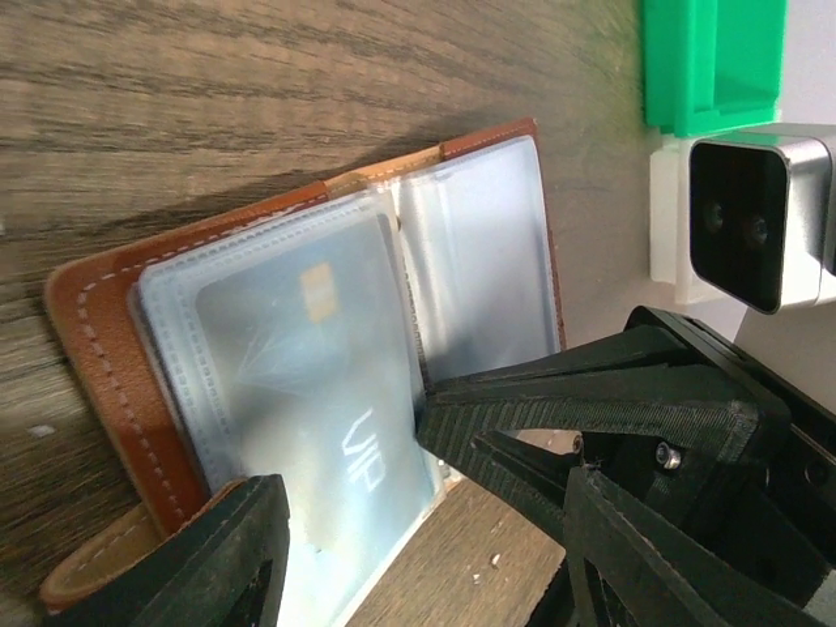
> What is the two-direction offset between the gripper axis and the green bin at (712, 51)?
Right 0.187 metres, up 0.090 metres
